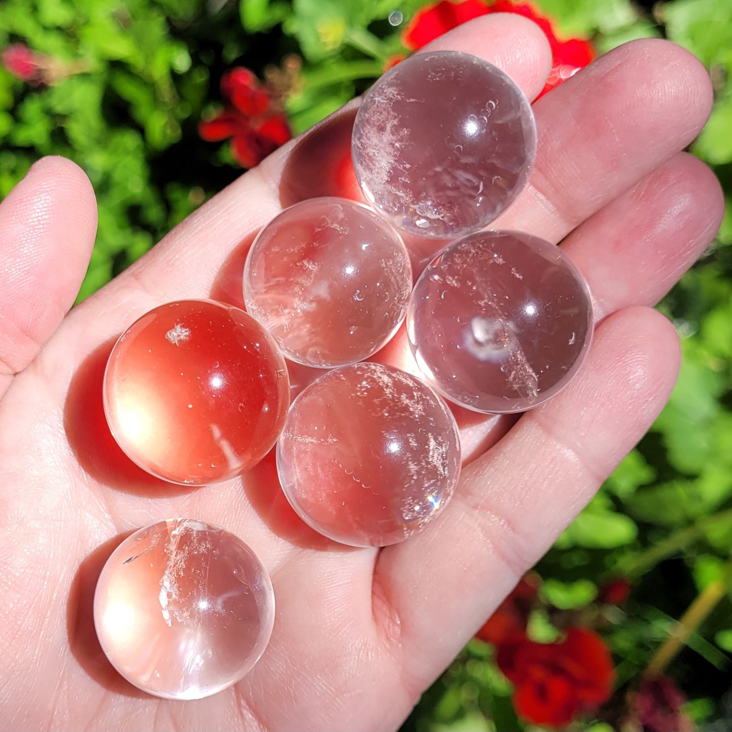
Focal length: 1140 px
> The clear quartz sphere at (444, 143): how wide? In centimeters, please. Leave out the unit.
3.1
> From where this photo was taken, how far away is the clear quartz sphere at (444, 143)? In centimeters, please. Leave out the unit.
19.0
